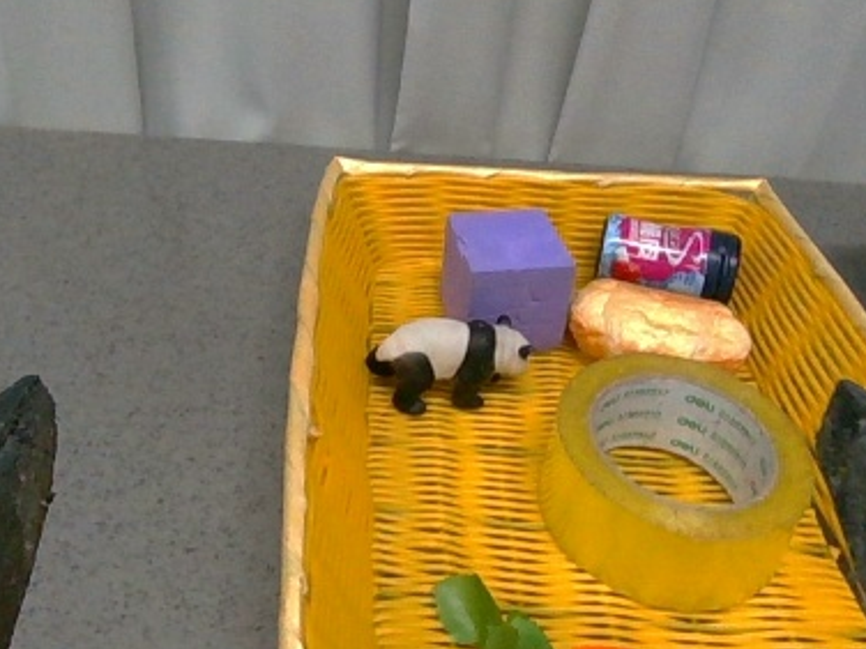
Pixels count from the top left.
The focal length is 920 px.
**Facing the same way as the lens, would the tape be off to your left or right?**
right

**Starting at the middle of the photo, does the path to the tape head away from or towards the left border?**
away from

